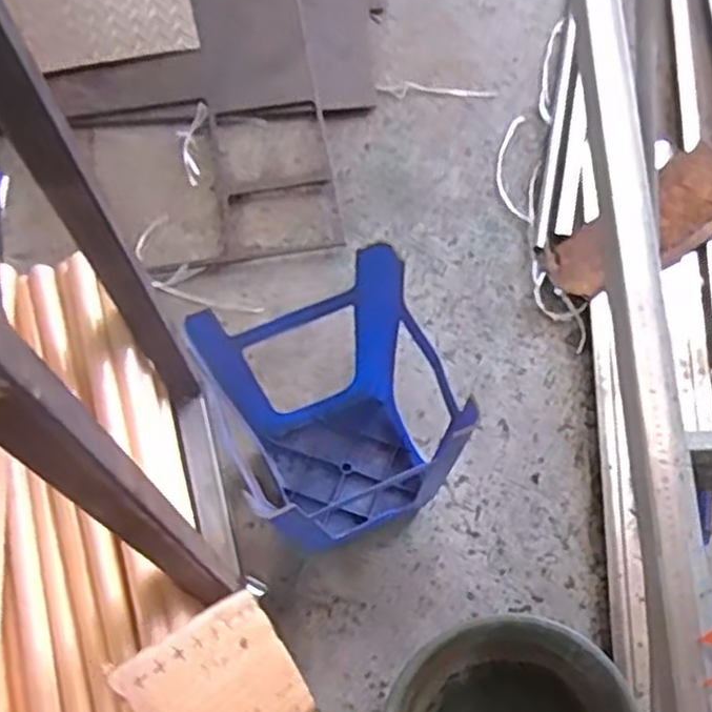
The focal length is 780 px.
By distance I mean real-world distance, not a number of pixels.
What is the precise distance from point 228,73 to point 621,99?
1.062 m

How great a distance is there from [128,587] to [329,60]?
1.377m

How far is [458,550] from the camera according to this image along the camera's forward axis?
4.527 ft

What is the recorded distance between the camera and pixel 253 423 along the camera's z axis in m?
1.393

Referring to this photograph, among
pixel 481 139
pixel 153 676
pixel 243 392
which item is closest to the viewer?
pixel 153 676

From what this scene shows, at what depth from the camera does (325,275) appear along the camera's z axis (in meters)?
1.668

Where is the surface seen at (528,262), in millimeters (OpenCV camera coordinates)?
(356, -184, 1628)

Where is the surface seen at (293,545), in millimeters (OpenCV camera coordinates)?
(-110, 340, 1369)

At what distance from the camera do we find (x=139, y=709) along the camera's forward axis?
50.8cm

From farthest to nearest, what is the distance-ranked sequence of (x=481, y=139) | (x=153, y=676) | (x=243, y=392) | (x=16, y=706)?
(x=481, y=139) > (x=243, y=392) > (x=16, y=706) > (x=153, y=676)

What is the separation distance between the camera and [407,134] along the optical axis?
1.780 metres

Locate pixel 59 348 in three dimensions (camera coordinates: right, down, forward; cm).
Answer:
(-34.5, -0.3, 95.5)

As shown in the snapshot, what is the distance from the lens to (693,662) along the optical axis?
68.9 cm

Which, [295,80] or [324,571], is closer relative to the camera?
[324,571]

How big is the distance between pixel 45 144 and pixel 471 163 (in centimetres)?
120.1

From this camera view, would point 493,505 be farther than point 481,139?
No

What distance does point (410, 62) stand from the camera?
1.861 metres

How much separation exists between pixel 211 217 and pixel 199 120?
22.3 centimetres

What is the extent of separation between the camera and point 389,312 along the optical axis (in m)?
1.245

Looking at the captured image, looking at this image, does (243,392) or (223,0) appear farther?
(223,0)

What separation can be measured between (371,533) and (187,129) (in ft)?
3.143

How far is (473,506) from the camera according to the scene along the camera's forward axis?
1.414 meters

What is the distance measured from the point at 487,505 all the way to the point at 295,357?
480 mm
